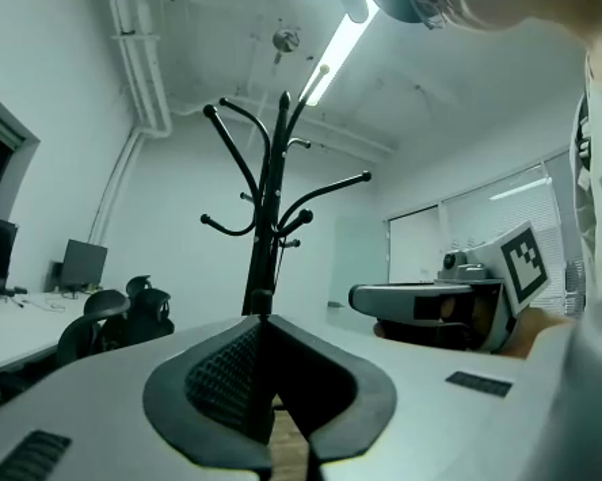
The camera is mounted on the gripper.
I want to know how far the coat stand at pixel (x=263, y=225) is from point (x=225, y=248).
Roughly 2.20 meters in a straight line.
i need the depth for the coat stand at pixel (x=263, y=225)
Roughly 0.39 meters from the viewpoint.
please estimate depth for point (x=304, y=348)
Point (x=304, y=348) sits about 0.08 meters away.
